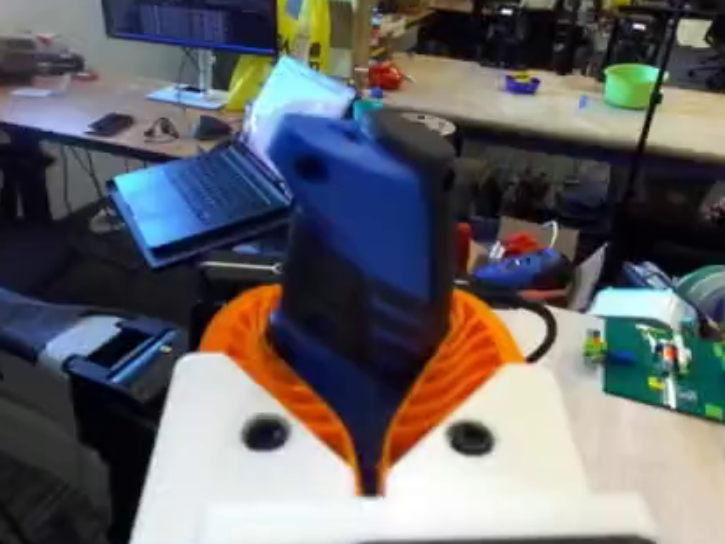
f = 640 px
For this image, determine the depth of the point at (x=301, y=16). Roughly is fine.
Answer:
6 ft
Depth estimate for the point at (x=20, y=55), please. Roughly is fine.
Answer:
7 ft
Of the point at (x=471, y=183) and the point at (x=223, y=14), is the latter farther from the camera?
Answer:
No
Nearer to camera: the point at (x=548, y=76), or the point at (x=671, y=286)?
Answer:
The point at (x=671, y=286)
